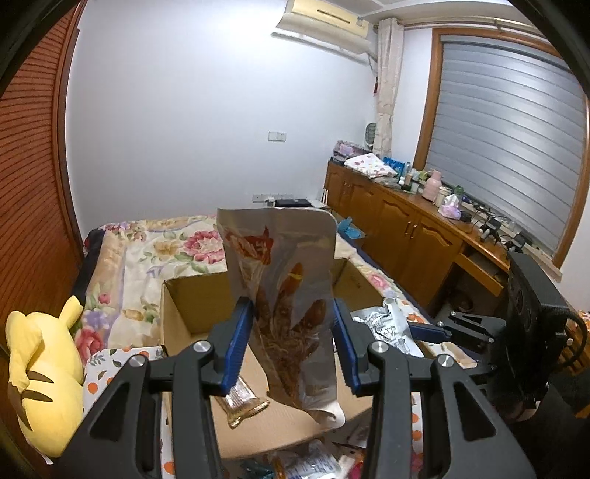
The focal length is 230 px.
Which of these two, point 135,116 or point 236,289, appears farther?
point 135,116

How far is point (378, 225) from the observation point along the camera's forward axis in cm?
171.3

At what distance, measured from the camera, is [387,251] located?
65.20 inches

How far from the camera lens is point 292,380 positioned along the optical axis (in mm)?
106

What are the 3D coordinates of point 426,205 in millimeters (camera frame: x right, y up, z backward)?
(943, 282, -1401)

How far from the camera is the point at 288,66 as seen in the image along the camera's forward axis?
151.3cm

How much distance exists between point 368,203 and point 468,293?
108.9 cm

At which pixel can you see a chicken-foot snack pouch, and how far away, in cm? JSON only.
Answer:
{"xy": [288, 294], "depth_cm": 9.8}

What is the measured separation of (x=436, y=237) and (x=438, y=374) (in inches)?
57.23

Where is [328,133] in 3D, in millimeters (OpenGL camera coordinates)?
(342, 1098, -2025)

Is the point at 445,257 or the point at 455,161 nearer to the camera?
the point at 445,257

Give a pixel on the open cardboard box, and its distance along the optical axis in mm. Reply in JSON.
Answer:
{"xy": [192, 313], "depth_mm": 312}

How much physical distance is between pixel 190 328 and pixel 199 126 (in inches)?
68.08

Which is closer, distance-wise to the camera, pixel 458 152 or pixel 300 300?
pixel 300 300

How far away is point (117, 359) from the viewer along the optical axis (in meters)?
0.249

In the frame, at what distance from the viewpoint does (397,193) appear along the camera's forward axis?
152.2 centimetres

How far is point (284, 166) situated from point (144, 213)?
1.375 meters

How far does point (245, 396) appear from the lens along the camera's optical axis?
243mm

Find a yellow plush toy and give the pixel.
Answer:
(40, 368)

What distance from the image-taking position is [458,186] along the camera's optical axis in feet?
4.191
